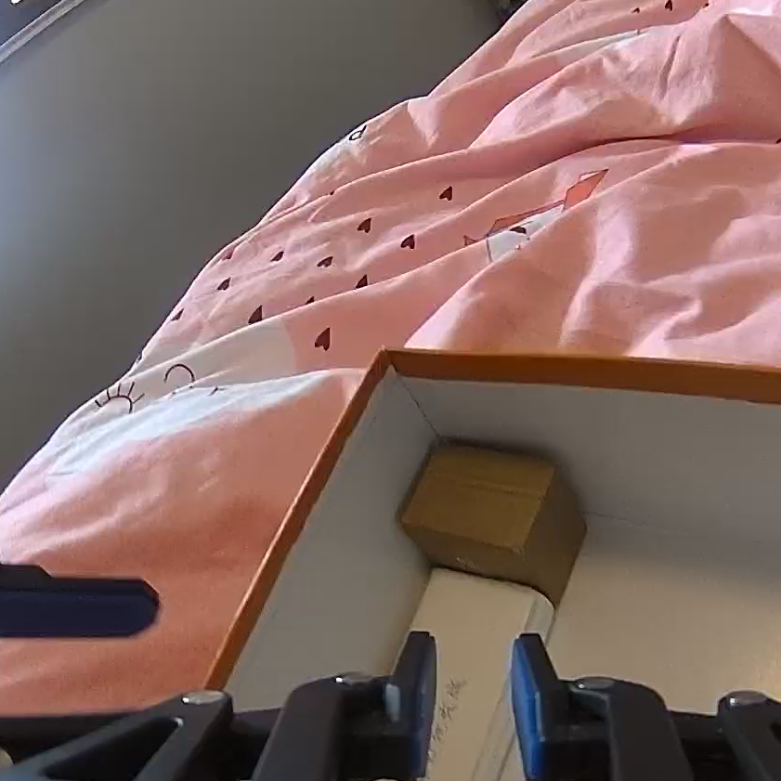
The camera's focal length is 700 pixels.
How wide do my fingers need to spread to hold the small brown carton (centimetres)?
6 centimetres

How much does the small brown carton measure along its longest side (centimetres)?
8 centimetres

